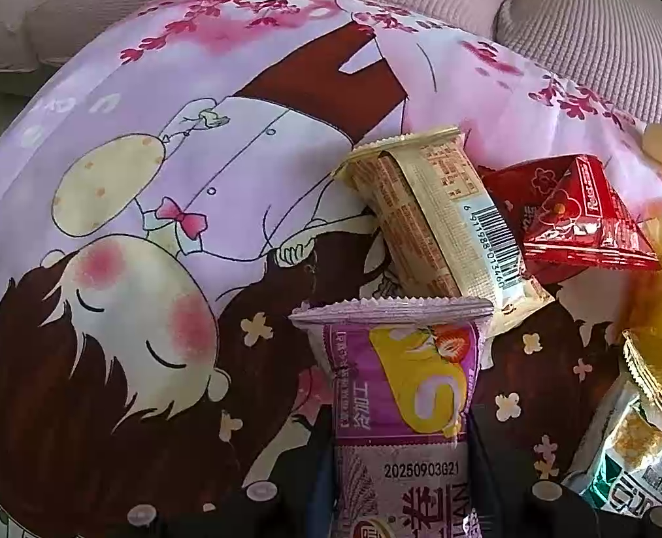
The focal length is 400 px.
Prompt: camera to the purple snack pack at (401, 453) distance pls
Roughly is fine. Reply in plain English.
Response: The scene depth at the purple snack pack at (401, 453) is 89 millimeters.

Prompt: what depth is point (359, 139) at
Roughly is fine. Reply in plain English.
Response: The camera is separated from point (359, 139) by 192 millimeters.

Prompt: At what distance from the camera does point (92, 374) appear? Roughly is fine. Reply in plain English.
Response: Point (92, 374) lies at roughly 145 millimeters from the camera.

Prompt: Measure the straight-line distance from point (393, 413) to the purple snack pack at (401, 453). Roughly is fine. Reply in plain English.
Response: The distance of point (393, 413) from the purple snack pack at (401, 453) is about 10 millimeters.

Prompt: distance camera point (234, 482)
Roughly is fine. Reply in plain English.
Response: Point (234, 482) appears at a camera distance of 134 millimeters.

